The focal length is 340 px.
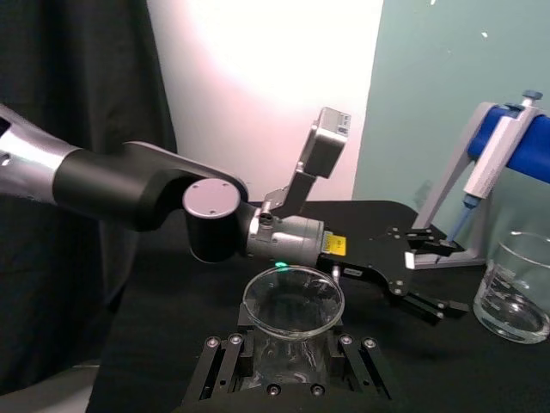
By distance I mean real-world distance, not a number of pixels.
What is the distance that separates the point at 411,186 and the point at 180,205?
2.022 ft

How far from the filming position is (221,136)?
1.014 meters

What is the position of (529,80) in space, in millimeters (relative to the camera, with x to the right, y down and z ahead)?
(394, -194, 515)

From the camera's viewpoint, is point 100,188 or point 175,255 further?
point 175,255

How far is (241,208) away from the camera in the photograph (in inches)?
13.85

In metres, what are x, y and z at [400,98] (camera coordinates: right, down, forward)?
(0.325, -0.274, 0.854)

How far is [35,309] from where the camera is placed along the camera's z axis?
2.559ft

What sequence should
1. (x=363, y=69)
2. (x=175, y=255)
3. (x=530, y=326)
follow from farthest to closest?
(x=363, y=69), (x=175, y=255), (x=530, y=326)

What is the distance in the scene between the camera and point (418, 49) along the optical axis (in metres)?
0.778

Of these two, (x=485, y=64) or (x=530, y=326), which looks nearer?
(x=530, y=326)

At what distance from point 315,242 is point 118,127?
1.809 ft

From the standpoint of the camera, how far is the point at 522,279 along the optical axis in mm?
402

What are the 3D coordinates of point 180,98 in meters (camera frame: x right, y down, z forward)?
(-0.262, -0.305, 0.951)

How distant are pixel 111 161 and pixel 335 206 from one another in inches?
20.59

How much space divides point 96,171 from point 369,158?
83.6cm

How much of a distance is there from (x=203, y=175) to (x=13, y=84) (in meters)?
0.509

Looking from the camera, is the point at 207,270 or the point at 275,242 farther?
the point at 207,270

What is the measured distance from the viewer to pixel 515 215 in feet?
1.787

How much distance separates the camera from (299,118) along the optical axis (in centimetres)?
102.0

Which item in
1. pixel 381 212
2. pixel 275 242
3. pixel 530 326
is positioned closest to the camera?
pixel 275 242

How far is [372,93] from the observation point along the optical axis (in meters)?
0.995

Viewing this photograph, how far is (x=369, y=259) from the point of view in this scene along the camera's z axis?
347mm

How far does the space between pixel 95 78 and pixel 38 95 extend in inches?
4.40
